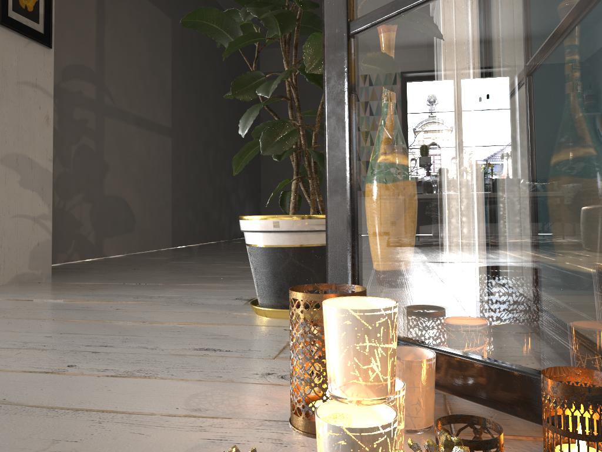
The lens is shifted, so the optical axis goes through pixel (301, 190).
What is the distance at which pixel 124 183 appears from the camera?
4.25 meters

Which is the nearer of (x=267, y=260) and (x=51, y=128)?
(x=267, y=260)

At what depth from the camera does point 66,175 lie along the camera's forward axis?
351cm

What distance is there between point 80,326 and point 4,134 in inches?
54.2

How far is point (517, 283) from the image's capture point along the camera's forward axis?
72 cm

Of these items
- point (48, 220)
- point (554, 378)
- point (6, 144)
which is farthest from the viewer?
point (48, 220)

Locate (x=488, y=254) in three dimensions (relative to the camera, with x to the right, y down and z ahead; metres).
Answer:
(0.28, 0.09, 0.76)

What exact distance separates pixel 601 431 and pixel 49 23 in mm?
2914

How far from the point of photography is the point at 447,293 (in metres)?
0.82

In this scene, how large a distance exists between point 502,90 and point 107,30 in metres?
3.92

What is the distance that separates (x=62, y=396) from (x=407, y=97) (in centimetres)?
77

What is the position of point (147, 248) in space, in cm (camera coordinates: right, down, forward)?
(-135, 51, 460)

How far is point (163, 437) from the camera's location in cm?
69

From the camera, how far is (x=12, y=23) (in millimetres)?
2435

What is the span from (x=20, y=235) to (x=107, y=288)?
64cm

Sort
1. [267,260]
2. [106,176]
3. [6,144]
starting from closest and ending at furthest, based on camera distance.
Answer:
[267,260], [6,144], [106,176]

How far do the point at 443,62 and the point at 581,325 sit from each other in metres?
0.44

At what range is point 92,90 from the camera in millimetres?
3826

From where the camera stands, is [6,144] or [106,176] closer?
[6,144]

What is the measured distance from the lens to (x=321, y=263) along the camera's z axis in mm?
1486

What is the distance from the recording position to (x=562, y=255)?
67 cm

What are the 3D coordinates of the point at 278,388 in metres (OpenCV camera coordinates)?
(-0.04, 0.34, 0.88)

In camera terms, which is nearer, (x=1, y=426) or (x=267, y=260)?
(x=1, y=426)
